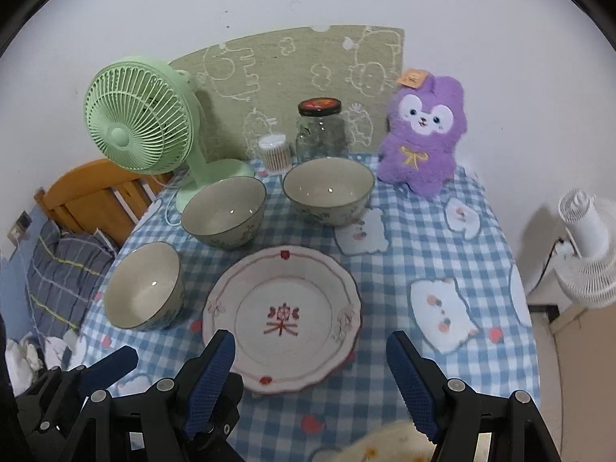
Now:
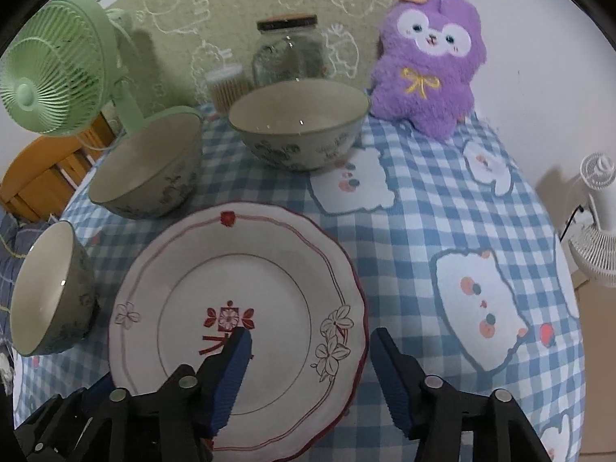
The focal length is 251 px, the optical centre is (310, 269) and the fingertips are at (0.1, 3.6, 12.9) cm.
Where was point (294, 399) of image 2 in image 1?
[321, 354]
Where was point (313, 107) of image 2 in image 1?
[340, 183]
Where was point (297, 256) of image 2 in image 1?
[326, 279]
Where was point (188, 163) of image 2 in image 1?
[259, 217]
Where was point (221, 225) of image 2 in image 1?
[281, 258]
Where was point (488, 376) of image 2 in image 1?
[442, 356]
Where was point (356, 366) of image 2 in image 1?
[355, 334]
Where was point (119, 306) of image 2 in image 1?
[211, 302]
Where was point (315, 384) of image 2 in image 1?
[333, 345]
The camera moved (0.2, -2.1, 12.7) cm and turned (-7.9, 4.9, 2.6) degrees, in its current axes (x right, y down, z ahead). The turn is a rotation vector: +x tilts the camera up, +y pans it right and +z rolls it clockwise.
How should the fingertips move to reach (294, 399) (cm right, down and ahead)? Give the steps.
Same point in image 1: (321, 354)
Lens distortion: too large to triangulate
Depth ~ 12.7 cm
Right of the camera ~ -0.9 cm
Down from the camera ~ 7.3 cm
Offset = (right, down, depth) - fingertips = (-0.9, 7.3, 12.7) - (0.1, 3.6, 12.9) = (-1.0, 3.7, -0.2) cm
Between the fingers? no
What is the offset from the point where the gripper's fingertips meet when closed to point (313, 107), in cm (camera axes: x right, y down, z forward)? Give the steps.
Same point in image 1: (340, 183)
Lens distortion: too large to triangulate
Depth ~ 21.8 cm
Right of the camera ~ 0.4 cm
Down from the camera ~ -16.6 cm
Offset = (right, down, depth) - fingertips = (0.4, -16.6, 21.8) - (0.1, 3.6, 12.9) = (0.3, -20.2, 8.9) cm
Between the fingers? no
